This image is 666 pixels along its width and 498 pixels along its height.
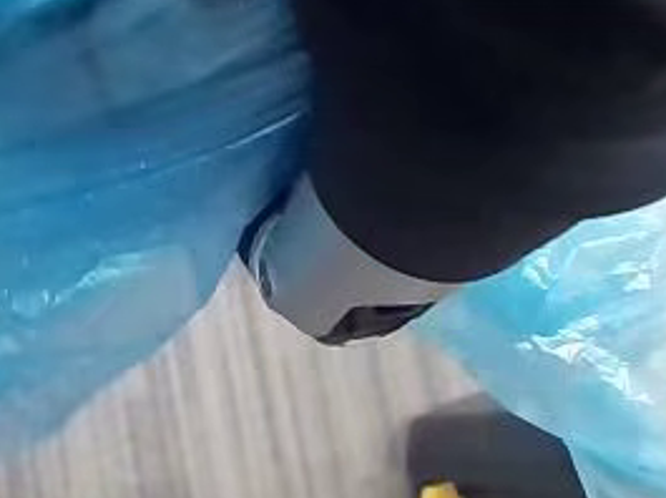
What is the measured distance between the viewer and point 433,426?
1.04 metres

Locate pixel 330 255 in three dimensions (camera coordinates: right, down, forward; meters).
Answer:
(0.000, 0.001, 0.094)

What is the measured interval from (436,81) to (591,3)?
1.6 cm

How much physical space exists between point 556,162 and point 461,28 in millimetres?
16

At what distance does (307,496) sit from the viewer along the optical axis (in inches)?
34.41

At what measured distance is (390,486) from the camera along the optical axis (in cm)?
98.0

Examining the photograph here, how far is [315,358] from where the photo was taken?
0.90m

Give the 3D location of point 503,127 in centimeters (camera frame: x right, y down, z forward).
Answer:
(1.5, -1.1, 6.5)

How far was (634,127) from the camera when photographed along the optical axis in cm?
6.2

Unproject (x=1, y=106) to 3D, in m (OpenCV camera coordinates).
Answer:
(-0.038, -0.016, 0.086)

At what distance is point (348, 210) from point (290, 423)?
806 mm

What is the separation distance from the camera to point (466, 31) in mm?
58

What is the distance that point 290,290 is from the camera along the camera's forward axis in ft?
0.36

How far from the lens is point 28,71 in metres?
0.09

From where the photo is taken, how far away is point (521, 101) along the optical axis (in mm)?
61
